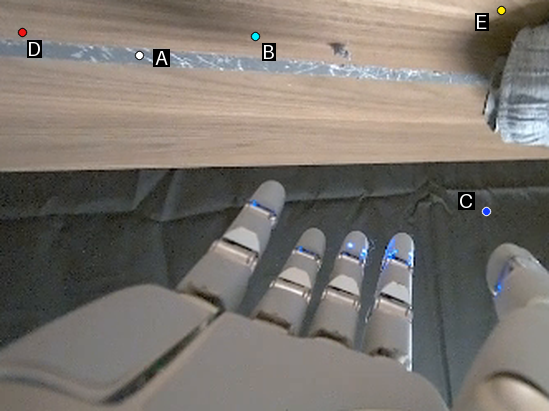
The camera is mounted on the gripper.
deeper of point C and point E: point C
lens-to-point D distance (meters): 0.248
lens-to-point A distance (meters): 0.270
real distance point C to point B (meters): 0.520
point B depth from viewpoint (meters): 0.250
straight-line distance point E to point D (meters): 0.280
